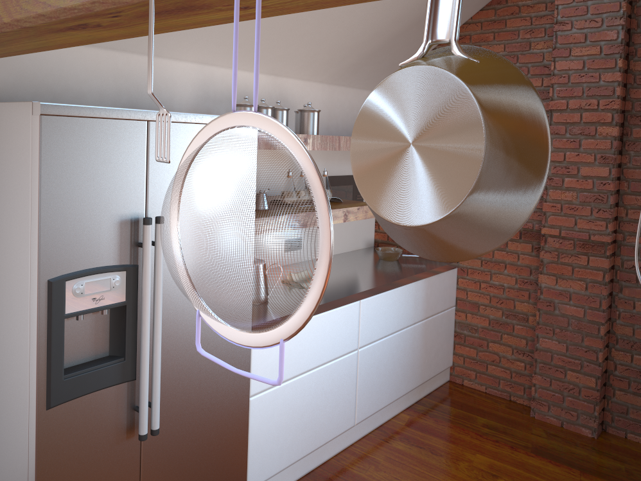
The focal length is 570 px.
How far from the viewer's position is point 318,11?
2.94 metres

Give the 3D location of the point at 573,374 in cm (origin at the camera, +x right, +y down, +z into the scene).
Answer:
(152, 79, 350)

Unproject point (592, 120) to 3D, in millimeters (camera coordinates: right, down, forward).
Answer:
(1583, -696, 3221)

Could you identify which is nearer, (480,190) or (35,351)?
(480,190)

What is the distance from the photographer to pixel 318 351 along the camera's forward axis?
293cm

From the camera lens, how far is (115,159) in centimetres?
189

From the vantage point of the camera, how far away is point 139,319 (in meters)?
2.07

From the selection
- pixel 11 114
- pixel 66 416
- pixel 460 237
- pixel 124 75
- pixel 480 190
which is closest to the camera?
pixel 480 190

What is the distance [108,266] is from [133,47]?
3.97 feet

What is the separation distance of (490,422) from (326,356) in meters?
1.30

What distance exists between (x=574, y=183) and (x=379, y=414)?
1791 mm

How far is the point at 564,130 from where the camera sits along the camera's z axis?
131 inches

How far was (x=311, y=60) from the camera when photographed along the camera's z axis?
11.1 feet

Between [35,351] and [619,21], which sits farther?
[619,21]

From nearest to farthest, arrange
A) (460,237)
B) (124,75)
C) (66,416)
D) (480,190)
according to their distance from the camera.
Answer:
(480,190) < (460,237) < (66,416) < (124,75)

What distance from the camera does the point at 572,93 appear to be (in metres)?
3.26

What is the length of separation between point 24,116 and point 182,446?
1.37 m

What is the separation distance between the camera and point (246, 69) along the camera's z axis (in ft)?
10.4

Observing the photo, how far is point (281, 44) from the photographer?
3.09 metres

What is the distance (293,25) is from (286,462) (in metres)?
2.22

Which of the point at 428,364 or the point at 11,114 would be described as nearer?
the point at 11,114

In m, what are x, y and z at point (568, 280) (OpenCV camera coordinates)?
(1.49, 0.24, 3.44)

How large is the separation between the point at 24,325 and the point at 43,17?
1192 millimetres
